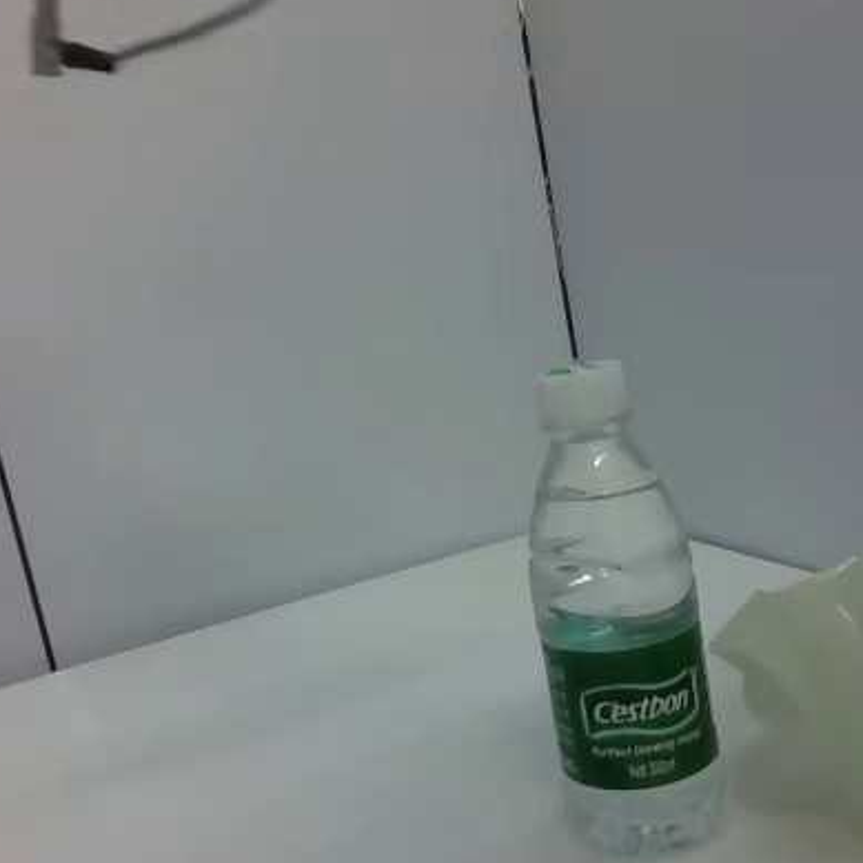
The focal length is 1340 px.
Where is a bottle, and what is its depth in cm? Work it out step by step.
Pixel: (611, 564)
Opposite edges: (577, 364), (655, 850)
Size in the image = sqrt((655 - 577)^2 + (850 - 364)^2) = 492 px
Actual size ≈ 17.9 cm
Distance = focal length * actual size / size in the image = 1340 * 17.9 / 492 = 48.8 cm
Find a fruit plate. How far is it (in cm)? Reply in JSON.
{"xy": [853, 657], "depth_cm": 57.8}
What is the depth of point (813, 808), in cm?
51.0
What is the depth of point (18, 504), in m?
0.841
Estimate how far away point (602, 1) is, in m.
0.832
